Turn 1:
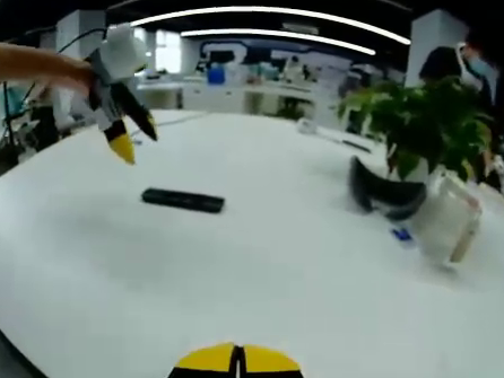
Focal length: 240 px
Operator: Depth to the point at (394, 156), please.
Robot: roughly 45.0 cm
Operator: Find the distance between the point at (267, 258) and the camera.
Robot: roughly 30.5 cm
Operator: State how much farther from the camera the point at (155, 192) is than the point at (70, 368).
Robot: roughly 28.0 cm
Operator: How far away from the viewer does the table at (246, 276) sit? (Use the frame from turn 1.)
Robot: roughly 27.4 cm
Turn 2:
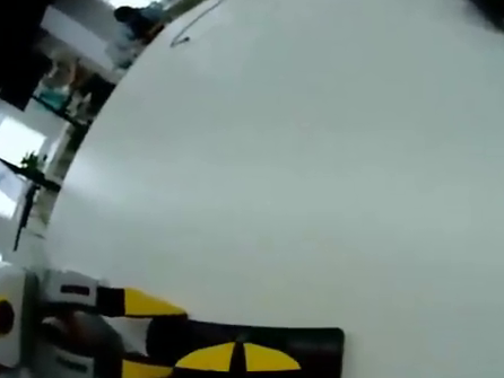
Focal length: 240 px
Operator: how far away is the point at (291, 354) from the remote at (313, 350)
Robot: roughly 1.2 cm
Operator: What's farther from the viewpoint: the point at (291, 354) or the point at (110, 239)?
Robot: the point at (110, 239)
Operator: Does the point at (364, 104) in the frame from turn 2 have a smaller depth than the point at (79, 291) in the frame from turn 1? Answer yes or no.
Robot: yes
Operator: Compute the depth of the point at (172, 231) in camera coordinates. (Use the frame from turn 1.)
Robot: roughly 33.5 cm
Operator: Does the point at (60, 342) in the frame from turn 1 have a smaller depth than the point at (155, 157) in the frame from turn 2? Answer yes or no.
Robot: yes
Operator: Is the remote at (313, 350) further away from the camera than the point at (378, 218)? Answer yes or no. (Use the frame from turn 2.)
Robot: no
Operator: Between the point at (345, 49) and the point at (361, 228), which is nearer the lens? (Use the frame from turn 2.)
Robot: the point at (361, 228)
